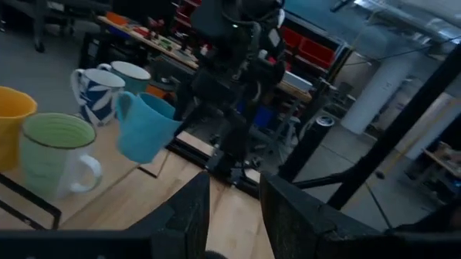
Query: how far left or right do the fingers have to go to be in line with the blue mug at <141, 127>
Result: 12.8 cm to the left
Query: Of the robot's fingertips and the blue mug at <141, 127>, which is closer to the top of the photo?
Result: the blue mug at <141, 127>
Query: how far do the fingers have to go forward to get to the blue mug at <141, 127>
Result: 28.4 cm
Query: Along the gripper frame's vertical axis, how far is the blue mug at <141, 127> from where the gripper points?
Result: 6.0 cm down
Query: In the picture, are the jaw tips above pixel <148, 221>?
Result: yes
